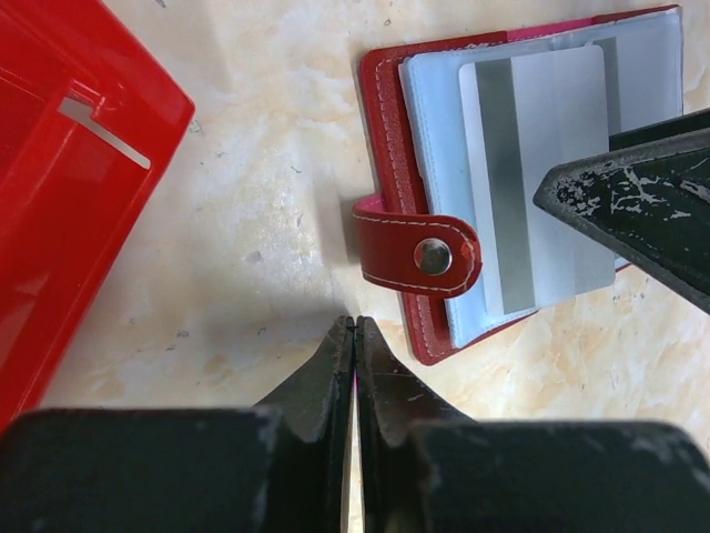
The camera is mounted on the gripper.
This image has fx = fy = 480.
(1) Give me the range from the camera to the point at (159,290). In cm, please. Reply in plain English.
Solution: The image puts the point at (159,290) at a depth of 12.6 centimetres.
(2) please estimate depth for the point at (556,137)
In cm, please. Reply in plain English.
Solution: The point at (556,137) is at a depth of 16.9 centimetres.
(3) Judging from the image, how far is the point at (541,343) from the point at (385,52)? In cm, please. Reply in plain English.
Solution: The vector from the point at (541,343) to the point at (385,52) has a length of 13.2 centimetres.
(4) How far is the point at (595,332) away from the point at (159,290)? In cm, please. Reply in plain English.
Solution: The vector from the point at (595,332) to the point at (159,290) has a length of 18.6 centimetres.
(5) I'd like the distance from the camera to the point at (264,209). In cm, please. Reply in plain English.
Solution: The point at (264,209) sits 13.6 centimetres from the camera.
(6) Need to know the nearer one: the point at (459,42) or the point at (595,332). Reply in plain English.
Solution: Of the point at (459,42) and the point at (595,332), the lower depth value goes to the point at (459,42).
